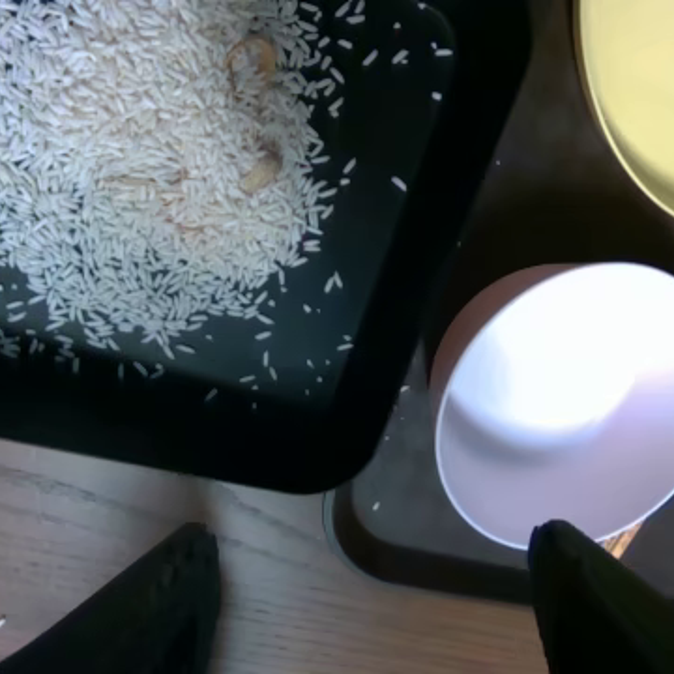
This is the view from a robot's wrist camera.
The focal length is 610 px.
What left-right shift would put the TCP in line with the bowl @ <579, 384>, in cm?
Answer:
It's 9.5 cm to the right.
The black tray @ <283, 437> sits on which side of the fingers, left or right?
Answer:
From what I can see, left.
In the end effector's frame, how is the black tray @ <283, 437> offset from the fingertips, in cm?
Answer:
Go 3.5 cm to the left, 7.3 cm down and 13.4 cm forward.
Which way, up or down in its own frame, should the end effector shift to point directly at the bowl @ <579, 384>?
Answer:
In the tool frame, pointing straight at the bowl @ <579, 384> requires the gripper to move down.
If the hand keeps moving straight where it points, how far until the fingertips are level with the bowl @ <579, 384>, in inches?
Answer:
6.5 in or so.
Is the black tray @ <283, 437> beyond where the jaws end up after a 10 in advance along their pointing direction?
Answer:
No
